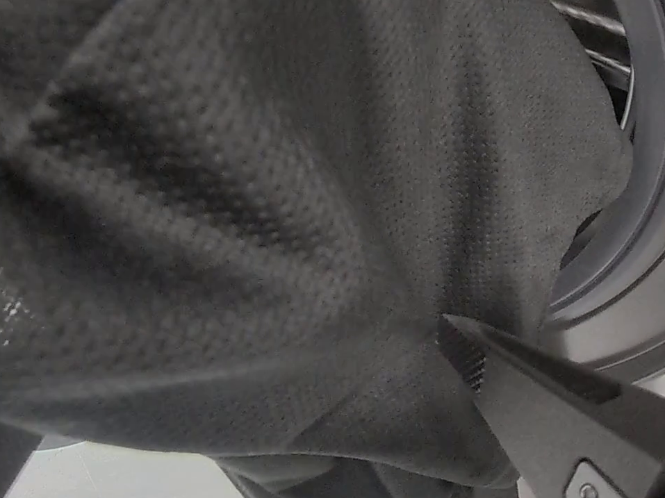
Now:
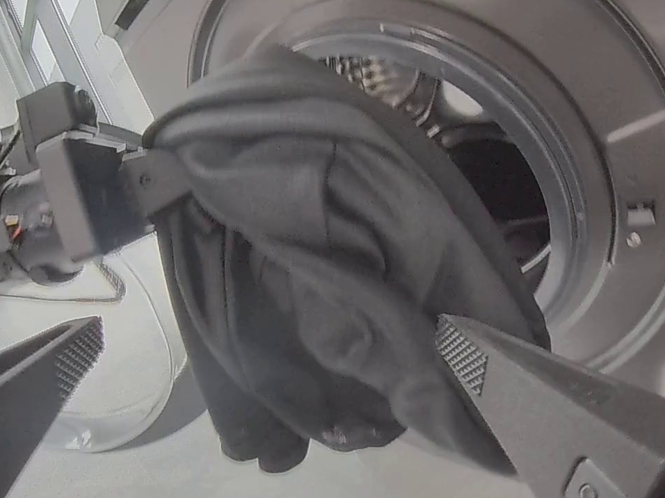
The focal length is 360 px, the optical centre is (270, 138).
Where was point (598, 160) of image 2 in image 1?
out of view
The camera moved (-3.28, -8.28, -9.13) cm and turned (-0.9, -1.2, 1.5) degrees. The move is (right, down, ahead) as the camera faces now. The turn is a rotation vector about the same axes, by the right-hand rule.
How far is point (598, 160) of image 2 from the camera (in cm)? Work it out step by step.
Same point in image 1: out of view, so can't triangulate
Estimated depth ≈ 15.5 cm
